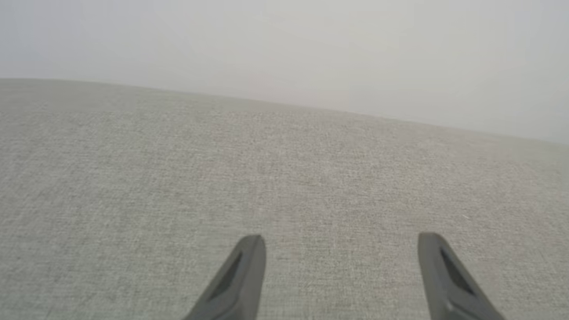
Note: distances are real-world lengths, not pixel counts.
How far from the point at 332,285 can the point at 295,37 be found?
42.2 cm

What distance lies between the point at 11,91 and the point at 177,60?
0.236m

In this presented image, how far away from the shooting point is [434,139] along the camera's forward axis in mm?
343

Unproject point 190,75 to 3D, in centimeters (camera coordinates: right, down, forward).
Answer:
(-12.7, -11.5, 57.7)

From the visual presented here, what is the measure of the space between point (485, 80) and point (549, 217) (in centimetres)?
36.8

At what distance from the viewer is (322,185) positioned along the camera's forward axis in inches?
9.93

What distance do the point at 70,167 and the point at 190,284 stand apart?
12.6 cm

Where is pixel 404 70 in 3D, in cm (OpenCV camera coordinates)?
(17.3, -13.1, 55.2)

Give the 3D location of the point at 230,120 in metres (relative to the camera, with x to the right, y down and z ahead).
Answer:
(-0.042, -0.032, 0.335)

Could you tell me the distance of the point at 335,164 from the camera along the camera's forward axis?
0.278m

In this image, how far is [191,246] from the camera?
202mm

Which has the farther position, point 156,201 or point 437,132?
point 437,132

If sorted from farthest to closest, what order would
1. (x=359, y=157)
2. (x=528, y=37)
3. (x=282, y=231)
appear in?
(x=528, y=37), (x=359, y=157), (x=282, y=231)

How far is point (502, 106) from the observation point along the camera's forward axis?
569 millimetres

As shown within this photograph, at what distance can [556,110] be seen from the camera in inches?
22.29

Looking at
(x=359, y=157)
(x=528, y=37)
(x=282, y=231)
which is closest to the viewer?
(x=282, y=231)

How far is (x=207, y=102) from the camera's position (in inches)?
14.64

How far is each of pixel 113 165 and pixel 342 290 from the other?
16.7cm

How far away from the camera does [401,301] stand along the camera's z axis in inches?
6.92

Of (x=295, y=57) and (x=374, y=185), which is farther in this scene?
(x=295, y=57)

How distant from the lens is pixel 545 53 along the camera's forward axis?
524mm

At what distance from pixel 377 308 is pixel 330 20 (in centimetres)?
43.6

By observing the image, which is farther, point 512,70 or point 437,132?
point 512,70
